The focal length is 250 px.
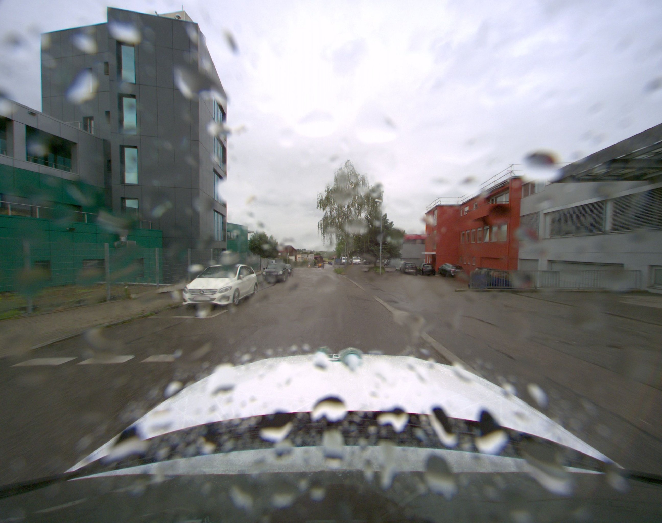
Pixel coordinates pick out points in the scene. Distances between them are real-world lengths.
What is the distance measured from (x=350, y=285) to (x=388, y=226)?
60.7ft

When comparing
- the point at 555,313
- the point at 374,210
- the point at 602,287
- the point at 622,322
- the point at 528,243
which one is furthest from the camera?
the point at 374,210

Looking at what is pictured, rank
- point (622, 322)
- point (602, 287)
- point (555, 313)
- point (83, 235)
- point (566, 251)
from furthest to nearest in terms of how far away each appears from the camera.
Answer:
point (566, 251)
point (83, 235)
point (602, 287)
point (555, 313)
point (622, 322)

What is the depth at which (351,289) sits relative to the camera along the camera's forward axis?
14402 mm

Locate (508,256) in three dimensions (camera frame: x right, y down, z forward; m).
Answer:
(15.13, -0.34, 21.63)

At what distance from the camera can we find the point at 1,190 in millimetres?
15472

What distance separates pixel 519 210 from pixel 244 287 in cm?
2309

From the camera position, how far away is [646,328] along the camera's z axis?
520 cm

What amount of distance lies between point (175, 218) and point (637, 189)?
96.6 ft

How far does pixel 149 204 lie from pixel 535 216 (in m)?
31.1

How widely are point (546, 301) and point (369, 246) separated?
23.9m

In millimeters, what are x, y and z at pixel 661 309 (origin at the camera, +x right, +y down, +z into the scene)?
(9929, 1481, 7550)

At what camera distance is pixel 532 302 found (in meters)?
8.90

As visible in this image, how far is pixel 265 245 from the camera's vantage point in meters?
49.8

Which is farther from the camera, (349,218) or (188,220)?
(349,218)

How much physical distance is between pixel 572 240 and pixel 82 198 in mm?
35776

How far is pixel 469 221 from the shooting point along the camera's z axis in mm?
27139

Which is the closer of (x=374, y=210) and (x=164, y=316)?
(x=164, y=316)

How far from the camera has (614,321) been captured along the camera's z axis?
5806 millimetres

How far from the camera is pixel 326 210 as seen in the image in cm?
3181

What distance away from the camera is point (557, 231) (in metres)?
18.3

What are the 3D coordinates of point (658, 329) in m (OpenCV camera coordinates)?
(6.66, 1.42, 5.11)

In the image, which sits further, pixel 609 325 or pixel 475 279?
pixel 475 279
